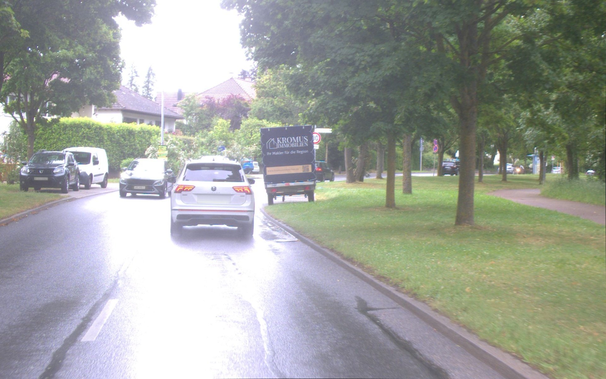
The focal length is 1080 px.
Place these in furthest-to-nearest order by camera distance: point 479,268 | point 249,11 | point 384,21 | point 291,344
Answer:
point 249,11
point 384,21
point 479,268
point 291,344

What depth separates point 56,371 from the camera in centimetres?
813

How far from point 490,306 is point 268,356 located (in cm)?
287

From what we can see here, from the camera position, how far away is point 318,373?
809 centimetres

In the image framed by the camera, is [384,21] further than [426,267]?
Yes

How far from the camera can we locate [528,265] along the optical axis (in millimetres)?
15058

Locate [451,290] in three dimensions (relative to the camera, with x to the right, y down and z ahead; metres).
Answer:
(1.67, 1.16, 12.04)

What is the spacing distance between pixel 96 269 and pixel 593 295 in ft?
24.7

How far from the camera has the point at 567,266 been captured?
14935 mm

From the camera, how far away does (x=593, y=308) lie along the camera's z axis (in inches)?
415

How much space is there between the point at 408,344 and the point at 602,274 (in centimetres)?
534

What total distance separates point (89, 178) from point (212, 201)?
2319 centimetres

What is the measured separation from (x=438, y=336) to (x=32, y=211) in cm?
2083

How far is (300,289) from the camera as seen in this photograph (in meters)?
13.5

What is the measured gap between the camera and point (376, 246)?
60.1 ft

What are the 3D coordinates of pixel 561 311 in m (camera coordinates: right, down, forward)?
(2.50, 1.20, 10.37)

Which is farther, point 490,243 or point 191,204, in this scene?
point 191,204

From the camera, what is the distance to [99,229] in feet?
79.8

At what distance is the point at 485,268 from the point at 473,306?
371 cm

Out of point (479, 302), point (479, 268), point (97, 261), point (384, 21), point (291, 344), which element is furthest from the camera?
point (384, 21)

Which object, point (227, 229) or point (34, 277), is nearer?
point (34, 277)

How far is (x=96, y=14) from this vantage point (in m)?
32.3

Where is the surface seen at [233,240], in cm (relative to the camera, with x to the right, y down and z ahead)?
(-139, 112, 2226)
